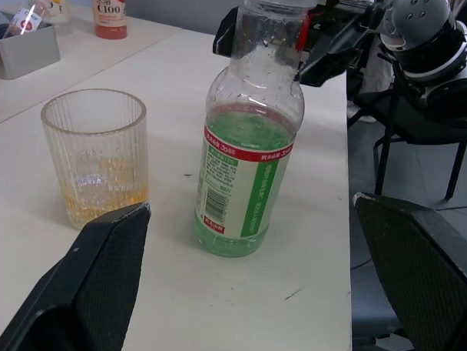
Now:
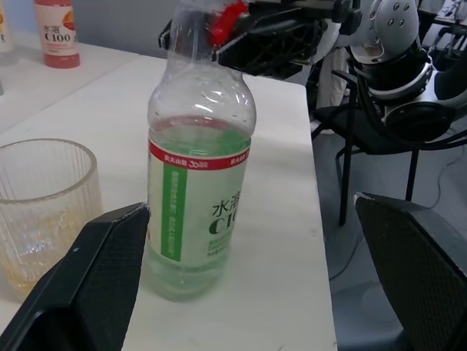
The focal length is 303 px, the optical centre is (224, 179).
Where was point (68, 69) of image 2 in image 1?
[116, 40]
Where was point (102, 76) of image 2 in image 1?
[147, 48]
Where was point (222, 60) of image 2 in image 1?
moved
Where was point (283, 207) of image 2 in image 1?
[312, 174]
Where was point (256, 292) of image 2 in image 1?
[280, 243]
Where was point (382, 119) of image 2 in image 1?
[422, 96]
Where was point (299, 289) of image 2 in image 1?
[320, 245]
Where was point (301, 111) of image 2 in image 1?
[339, 89]
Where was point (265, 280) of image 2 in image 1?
[288, 234]
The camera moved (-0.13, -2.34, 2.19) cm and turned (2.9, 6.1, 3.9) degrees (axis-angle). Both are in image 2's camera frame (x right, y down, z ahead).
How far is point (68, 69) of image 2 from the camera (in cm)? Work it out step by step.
Same point in image 1: (116, 40)
Lens distortion: small
Without the rotation = (116, 40) rotated by (-2.9, -6.1, -3.9) degrees = (72, 61)
Shift in y = 61 - 69 = -8 px, too small to triangulate
Depth by eye ≈ 57.0 cm
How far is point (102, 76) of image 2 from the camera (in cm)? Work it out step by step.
Same point in image 1: (147, 48)
Lens distortion: small
Without the rotation = (147, 48) rotated by (-2.9, -6.1, -3.9) degrees = (105, 68)
Shift in y = 68 - 76 = -8 px, too small to triangulate
Depth by eye ≈ 56.9 cm
